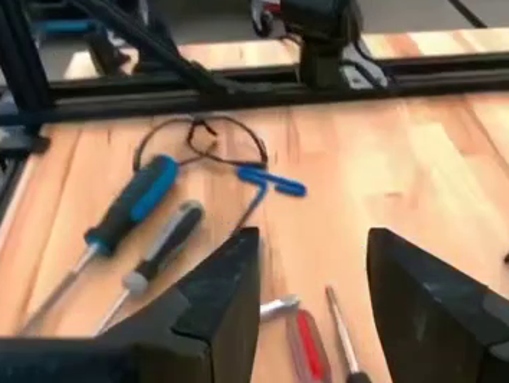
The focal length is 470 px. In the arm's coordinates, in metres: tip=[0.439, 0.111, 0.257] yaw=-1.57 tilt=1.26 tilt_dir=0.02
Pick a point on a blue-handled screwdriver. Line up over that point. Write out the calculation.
Blue-handled screwdriver: pixel (120, 213)
Where the gripper would land: below the picture
Error right in the picture ~ -0.165 m
Error up in the picture ~ 0.233 m
Picture right, in the arm's axes = (cos(yaw), sin(yaw)) = (cos(-1.57), sin(-1.57)) = (0.001, -1.000)
Picture up, in the arm's axes = (-sin(yaw), cos(yaw)) = (1.000, 0.001)
Move = error right * picture right + error up * picture up = -0.165 * (0.001, -1.000) + 0.233 * (1.000, 0.001) = (0.233, 0.165) m
New position = tip + move = (0.439, 0.111) + (0.233, 0.165) = (0.672, 0.276) m
Length of the move = sqrt(0.233**2 + 0.165**2) = 0.286 m
Lined up already (within 0.02 m)? 0.286 >= 0.02, so no
